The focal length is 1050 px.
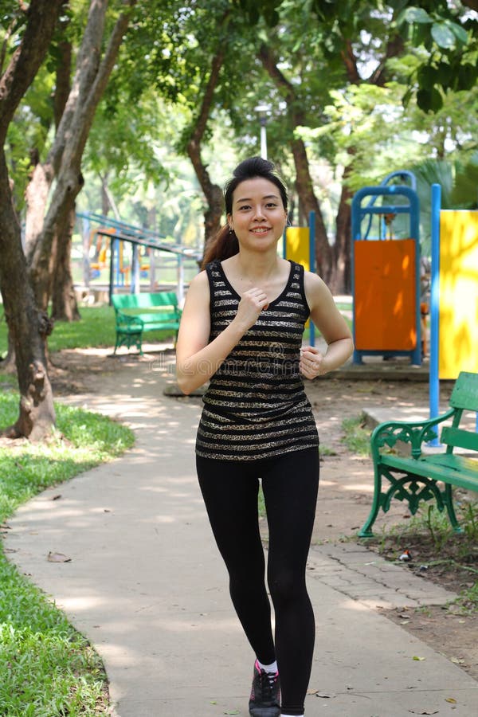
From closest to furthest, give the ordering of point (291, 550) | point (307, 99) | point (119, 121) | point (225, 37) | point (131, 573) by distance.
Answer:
1. point (291, 550)
2. point (131, 573)
3. point (225, 37)
4. point (119, 121)
5. point (307, 99)

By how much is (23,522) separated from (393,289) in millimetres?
8656

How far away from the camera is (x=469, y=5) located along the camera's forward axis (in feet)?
24.9

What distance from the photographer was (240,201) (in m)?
3.36

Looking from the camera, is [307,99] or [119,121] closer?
[119,121]

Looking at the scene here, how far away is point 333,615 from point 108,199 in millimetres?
53714

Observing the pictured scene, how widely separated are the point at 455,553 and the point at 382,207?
9.59m

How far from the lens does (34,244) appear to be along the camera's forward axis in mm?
12258

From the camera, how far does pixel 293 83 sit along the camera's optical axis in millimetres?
32031

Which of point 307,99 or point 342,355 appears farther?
point 307,99

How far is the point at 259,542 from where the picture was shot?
3428mm

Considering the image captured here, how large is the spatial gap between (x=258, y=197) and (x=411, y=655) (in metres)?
1.94

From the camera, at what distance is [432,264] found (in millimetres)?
8398

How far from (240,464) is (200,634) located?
1.41m

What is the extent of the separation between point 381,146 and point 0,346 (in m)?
12.1

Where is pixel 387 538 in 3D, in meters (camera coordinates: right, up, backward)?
(0.87, -1.05, -6.11)

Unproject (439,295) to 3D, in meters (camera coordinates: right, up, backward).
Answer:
(1.61, 0.50, -8.42)

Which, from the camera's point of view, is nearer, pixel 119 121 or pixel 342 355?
pixel 342 355

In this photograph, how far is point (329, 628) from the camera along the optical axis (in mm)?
4469

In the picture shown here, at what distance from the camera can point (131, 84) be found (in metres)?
18.8

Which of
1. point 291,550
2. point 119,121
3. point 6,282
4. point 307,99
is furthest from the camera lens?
point 307,99

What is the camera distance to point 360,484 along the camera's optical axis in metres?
7.87

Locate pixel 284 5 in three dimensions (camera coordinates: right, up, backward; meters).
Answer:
(0.94, 7.36, -21.86)
